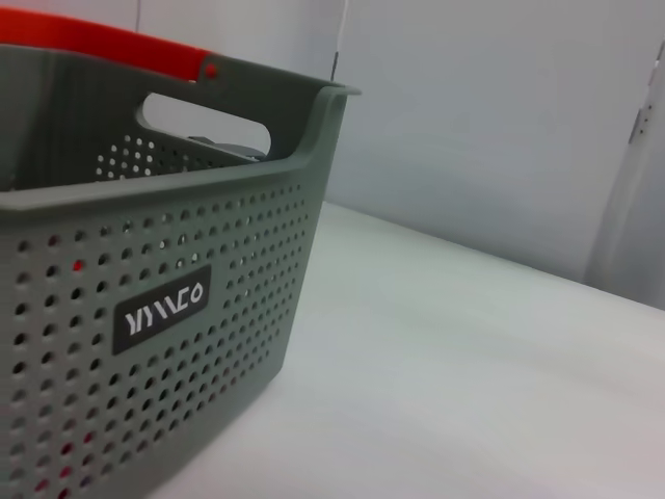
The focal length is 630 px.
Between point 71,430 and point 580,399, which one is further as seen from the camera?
point 580,399

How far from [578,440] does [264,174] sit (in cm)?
29.5

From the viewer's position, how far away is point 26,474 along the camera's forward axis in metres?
0.220

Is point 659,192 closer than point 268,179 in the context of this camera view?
No

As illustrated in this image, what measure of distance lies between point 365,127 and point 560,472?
598 mm

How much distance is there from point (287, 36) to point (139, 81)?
1.128 ft

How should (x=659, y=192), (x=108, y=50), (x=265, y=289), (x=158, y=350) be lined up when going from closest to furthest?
(x=158, y=350), (x=265, y=289), (x=108, y=50), (x=659, y=192)

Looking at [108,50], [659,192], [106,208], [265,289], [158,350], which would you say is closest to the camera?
[106,208]

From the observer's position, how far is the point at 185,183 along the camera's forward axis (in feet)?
0.763

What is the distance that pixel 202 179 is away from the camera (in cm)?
24.3

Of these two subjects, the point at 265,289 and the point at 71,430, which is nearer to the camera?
the point at 71,430

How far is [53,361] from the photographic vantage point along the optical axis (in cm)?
21.2

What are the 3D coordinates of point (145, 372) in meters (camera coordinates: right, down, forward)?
(-0.073, 0.049, 0.260)

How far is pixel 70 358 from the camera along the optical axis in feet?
0.716

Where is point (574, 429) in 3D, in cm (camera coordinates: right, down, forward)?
(17.2, 12.2, 44.3)

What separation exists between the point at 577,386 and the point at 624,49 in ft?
1.507

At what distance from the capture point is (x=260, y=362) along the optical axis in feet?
1.213

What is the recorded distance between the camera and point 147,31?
552mm

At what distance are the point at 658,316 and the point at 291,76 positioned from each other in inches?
21.61

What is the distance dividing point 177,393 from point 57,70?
286 millimetres

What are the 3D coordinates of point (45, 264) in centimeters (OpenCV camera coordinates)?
(-8.6, 0.3, 19.5)

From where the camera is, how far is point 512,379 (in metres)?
0.497

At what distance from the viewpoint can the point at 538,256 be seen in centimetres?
86.0
